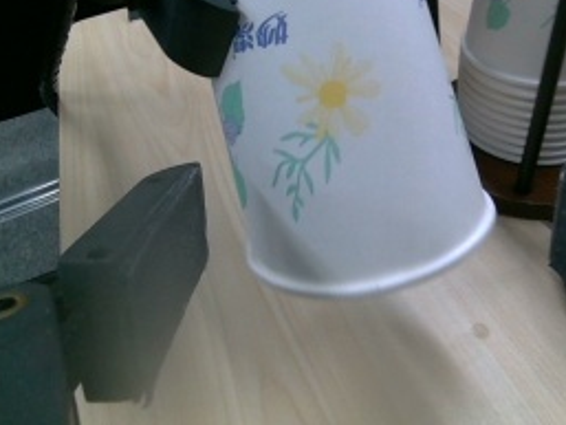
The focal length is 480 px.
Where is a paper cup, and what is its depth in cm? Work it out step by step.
Position in the image: (366, 205)
Opposite edges: (228, 136), (444, 66)
Size in the image = √((444 - 228)² + (136 - 66)²) = 227 px
Real size ≈ 5.2 cm
Depth = focal length × real size / size in the image = 480 × 5.2 / 227 = 11.0 cm
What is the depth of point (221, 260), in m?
0.22
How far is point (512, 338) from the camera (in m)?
0.18
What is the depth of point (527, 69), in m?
0.19
